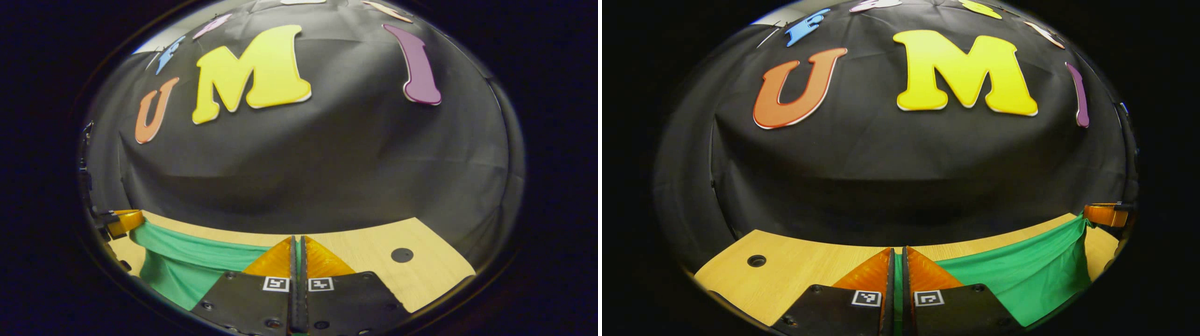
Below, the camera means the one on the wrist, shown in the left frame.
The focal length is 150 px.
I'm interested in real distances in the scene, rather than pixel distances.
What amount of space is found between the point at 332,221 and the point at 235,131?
35.2cm

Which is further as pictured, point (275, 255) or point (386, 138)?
point (386, 138)

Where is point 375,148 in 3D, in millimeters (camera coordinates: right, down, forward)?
(164, -60, 297)

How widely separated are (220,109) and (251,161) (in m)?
0.18

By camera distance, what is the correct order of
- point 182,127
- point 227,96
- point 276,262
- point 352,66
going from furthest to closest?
point 182,127
point 227,96
point 352,66
point 276,262

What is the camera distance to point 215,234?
0.35 metres

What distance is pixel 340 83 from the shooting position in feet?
0.83

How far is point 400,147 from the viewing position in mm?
285

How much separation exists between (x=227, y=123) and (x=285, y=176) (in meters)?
0.21

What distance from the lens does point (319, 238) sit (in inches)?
13.43

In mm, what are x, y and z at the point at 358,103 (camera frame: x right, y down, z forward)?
(120, -164, 263)

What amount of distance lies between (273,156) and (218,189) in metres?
0.19

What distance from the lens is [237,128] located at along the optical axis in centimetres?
31.3

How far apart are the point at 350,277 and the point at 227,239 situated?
1.245 ft

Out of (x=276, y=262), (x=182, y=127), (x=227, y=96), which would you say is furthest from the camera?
(x=182, y=127)

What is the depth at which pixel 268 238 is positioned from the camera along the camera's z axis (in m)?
0.35

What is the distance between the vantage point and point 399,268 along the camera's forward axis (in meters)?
0.19

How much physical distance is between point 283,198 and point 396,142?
0.31m

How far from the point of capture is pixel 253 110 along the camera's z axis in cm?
30.0

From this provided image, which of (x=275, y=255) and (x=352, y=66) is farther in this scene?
(x=352, y=66)

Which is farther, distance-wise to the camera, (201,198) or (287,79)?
(201,198)

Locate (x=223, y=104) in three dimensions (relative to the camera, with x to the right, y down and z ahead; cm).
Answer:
(-19.1, -19.3, 30.1)

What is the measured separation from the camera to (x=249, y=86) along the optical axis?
0.933 feet
